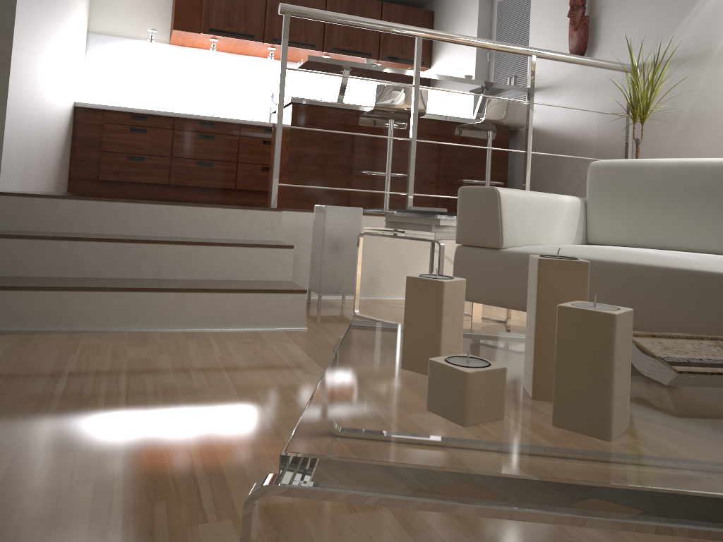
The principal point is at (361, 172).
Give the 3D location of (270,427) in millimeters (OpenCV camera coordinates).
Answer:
(-195, 548, 1326)

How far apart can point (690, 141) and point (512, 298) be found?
2.18m

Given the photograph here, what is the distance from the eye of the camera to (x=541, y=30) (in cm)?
493

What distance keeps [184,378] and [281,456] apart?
3.82 ft

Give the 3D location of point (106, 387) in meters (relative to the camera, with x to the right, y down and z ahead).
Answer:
(-0.63, 0.53, 1.52)

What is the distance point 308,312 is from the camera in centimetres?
275

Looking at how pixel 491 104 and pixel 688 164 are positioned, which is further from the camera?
pixel 491 104

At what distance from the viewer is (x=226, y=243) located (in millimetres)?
2529

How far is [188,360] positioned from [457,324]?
3.85 ft

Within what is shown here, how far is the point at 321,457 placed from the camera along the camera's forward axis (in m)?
0.58

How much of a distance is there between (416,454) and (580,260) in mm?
347

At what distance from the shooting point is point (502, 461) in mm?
592

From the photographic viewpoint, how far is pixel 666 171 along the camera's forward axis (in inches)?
90.5

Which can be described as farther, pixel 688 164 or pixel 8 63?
pixel 8 63

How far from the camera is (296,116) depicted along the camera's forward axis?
4.48 metres

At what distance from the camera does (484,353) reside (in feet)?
3.43

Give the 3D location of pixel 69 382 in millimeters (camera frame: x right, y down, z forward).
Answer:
(-731, 526, 1548)

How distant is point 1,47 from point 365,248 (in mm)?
1939

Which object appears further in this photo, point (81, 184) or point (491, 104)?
point (81, 184)

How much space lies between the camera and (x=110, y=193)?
5621mm

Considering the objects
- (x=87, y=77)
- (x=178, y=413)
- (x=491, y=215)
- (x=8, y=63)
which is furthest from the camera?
(x=87, y=77)

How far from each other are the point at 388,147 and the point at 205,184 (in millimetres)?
2346

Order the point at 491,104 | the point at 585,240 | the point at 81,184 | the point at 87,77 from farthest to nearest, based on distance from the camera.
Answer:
the point at 87,77, the point at 81,184, the point at 491,104, the point at 585,240
